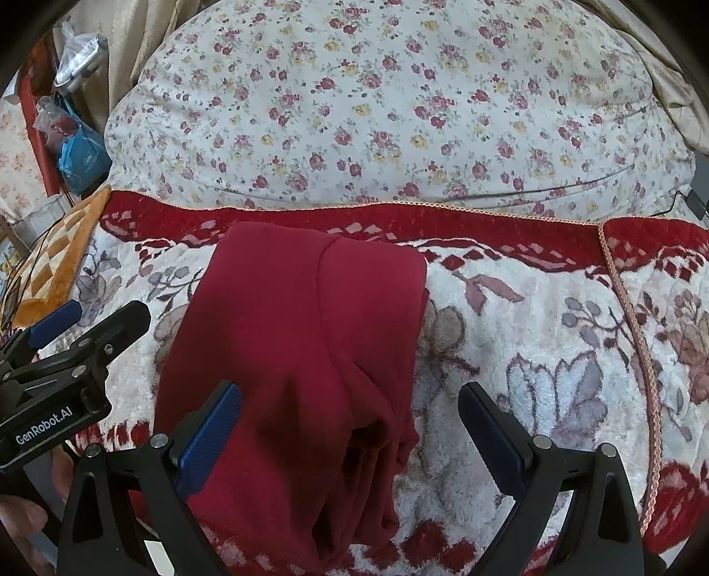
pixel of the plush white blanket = 554,319
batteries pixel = can't see any batteries
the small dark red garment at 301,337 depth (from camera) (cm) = 16.1
